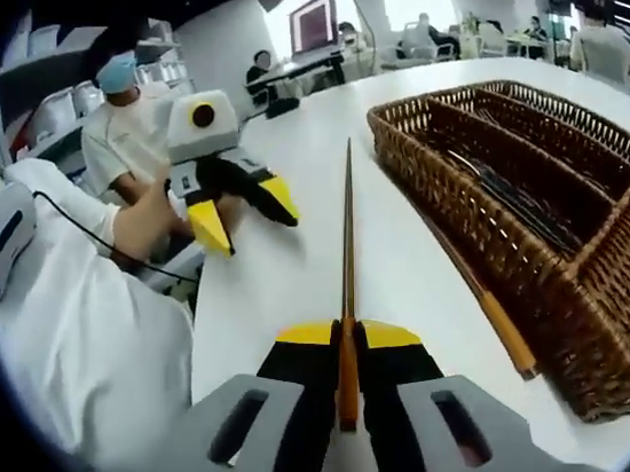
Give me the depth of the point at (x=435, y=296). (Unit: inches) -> 5.1 inches.
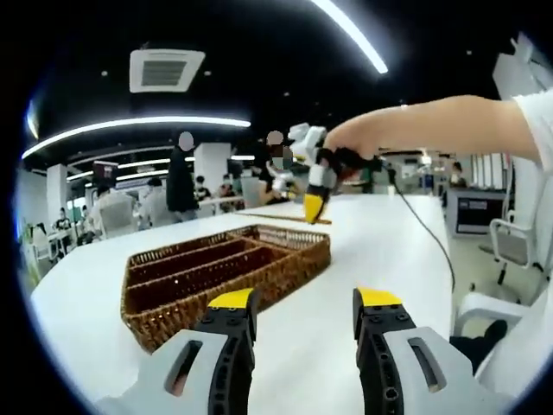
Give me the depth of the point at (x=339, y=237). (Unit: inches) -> 18.6 inches.
